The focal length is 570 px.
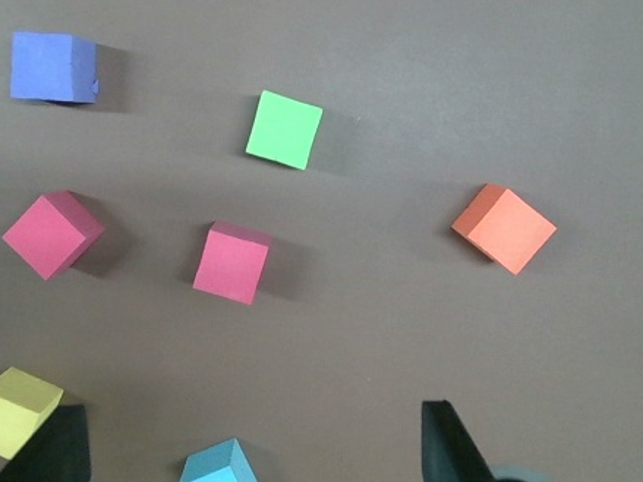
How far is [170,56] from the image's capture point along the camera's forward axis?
0.560 meters

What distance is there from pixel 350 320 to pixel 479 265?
147 mm

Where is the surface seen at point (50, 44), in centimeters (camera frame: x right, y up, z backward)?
(-25.0, 18.1, -49.7)

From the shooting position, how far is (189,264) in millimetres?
599

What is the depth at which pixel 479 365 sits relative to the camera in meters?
0.625

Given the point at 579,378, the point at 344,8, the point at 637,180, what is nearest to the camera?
the point at 344,8

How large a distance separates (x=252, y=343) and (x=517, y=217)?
0.300 metres

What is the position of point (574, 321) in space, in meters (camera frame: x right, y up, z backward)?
(0.267, -0.085, -0.618)

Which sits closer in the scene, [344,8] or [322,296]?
[344,8]

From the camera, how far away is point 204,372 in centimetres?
62.2

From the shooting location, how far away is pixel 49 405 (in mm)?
585

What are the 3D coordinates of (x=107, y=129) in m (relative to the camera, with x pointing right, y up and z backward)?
(-0.223, 0.116, -0.572)

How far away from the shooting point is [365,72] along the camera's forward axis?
1.860 ft

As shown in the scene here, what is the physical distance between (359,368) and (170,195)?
274mm

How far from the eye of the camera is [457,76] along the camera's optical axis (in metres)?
0.569

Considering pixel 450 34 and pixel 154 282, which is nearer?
pixel 450 34

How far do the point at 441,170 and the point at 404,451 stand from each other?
310mm

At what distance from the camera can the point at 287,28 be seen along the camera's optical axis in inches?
21.94

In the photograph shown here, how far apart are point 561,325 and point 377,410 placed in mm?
217

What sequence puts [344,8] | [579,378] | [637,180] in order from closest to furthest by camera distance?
[344,8]
[637,180]
[579,378]

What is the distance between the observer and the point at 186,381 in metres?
0.623

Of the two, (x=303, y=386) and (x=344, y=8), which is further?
(x=303, y=386)

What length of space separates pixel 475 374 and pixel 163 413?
343mm
